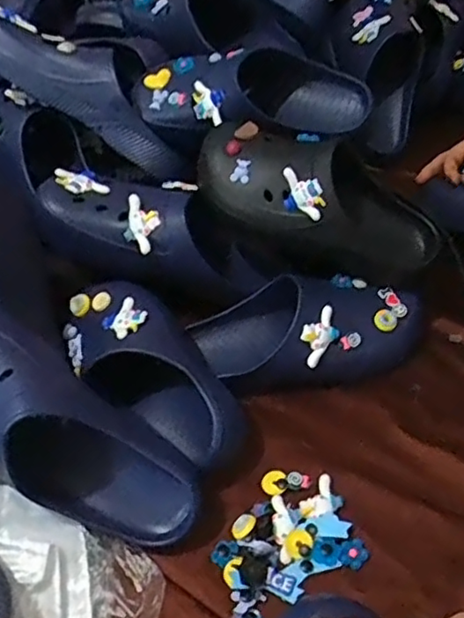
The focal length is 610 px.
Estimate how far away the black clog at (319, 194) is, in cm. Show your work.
Opposite edges: (204, 139), (436, 256)
Real size ≈ 28.0 cm
Size in the image = √((436 - 204)² + (256 - 139)²) = 260 px
Distance = focal length · real size / size in the image = 610 · 28.0 / 260 = 65.7 cm
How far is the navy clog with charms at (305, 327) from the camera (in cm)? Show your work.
Opposite edges: (190, 336), (425, 312)
Real size ≈ 25.2 cm
Size in the image = √((425 - 190)² + (336 - 312)²) = 236 px
Distance = focal length · real size / size in the image = 610 · 25.2 / 236 = 65.1 cm
